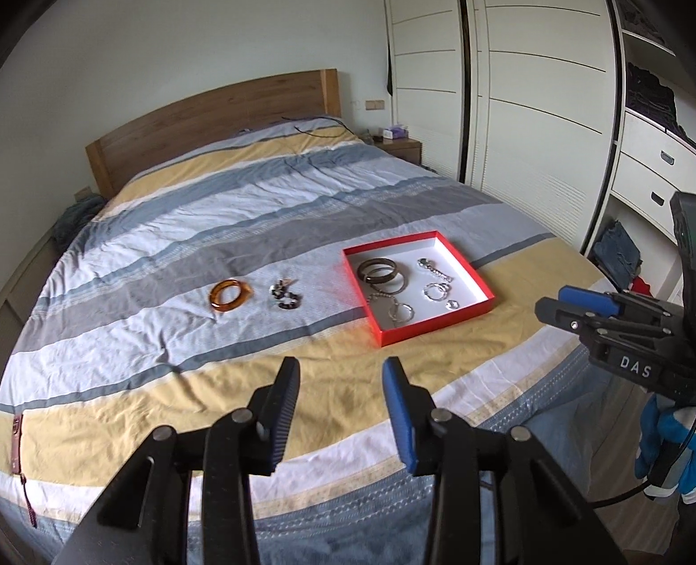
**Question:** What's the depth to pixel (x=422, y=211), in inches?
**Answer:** 26.5 in

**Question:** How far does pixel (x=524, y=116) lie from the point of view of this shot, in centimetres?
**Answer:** 96.1 cm

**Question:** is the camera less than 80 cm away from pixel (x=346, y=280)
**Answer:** yes

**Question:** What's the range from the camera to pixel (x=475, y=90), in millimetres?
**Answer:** 1157 mm

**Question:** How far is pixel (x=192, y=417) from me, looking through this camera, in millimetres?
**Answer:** 293 mm

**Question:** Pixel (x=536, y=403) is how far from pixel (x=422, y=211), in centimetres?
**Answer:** 52.9 cm

